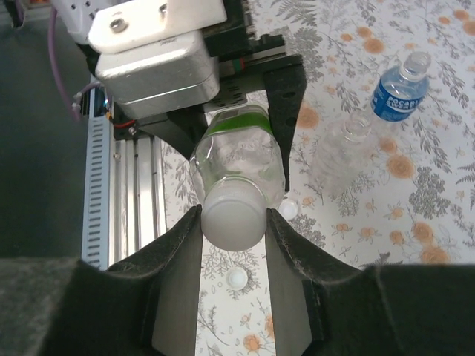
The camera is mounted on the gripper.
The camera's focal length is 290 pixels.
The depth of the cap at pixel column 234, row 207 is 13.3 centimeters.
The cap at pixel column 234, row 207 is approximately 3.0 centimeters in width.
